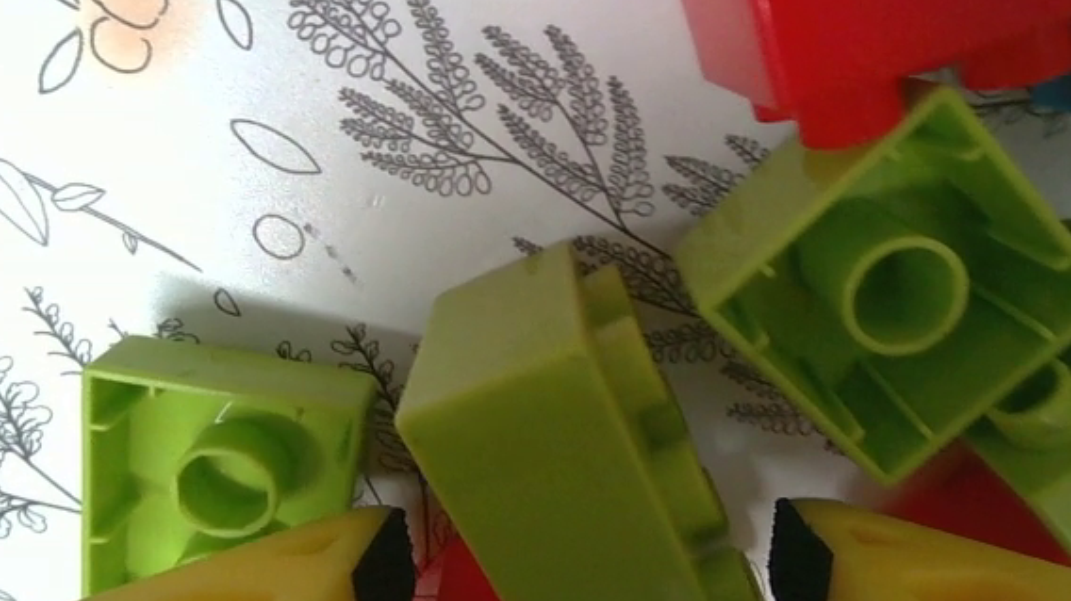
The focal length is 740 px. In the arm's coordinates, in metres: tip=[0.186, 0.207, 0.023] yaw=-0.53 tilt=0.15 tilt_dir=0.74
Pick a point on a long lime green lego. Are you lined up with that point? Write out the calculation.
Long lime green lego: pixel (542, 424)
Going straight down, the gripper lands at: (591, 535)
Gap right in the image ≈ -0.005 m
Gap up in the image ≈ 0.026 m
Image right, in the arm's axes = (cos(yaw), sin(yaw)) = (cos(-0.53), sin(-0.53)) = (0.863, -0.506)
Image up, in the arm's axes = (-sin(yaw), cos(yaw)) = (0.506, 0.863)
Move = gap right × image right + gap up × image up = -0.005 × (0.863, -0.506) + 0.026 × (0.506, 0.863) = (0.009, 0.025) m
Target = tip + move = (0.186, 0.207) + (0.009, 0.025) = (0.195, 0.232) m
Length of the move = √(0.009² + 0.025²) = 0.027 m
Lined up (within 0.02 m)? 0.027 ≥ 0.02, so no
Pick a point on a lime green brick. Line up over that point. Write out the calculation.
Lime green brick: pixel (219, 449)
Going straight down, the gripper lands at: (591, 535)
Gap right in the image ≈ -0.044 m
Gap up in the image ≈ 0.014 m
Image right, in the arm's axes = (cos(yaw), sin(yaw)) = (cos(-0.53), sin(-0.53)) = (0.863, -0.506)
Image up, in the arm's axes = (-sin(yaw), cos(yaw)) = (0.506, 0.863)
Move = gap right × image right + gap up × image up = -0.044 × (0.863, -0.506) + 0.014 × (0.506, 0.863) = (-0.031, 0.034) m
Target = tip + move = (0.186, 0.207) + (-0.031, 0.034) = (0.155, 0.241) m
Length of the move = √((-0.031)² + 0.034²) = 0.046 m
Lined up before moving (within 0.02 m)? 0.046 ≥ 0.02, so no
